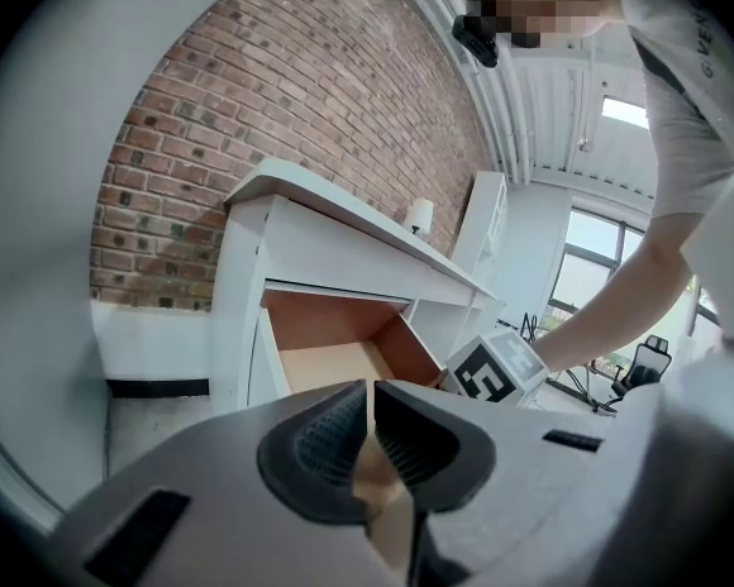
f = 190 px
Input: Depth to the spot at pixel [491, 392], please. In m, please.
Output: 0.146m
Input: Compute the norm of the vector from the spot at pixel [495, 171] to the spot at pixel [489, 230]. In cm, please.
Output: 149.3cm
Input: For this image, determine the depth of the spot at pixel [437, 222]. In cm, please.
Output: 141.6cm
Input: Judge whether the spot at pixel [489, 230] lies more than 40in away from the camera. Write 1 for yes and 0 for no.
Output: 1
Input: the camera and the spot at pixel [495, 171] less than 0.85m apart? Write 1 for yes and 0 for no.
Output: 0
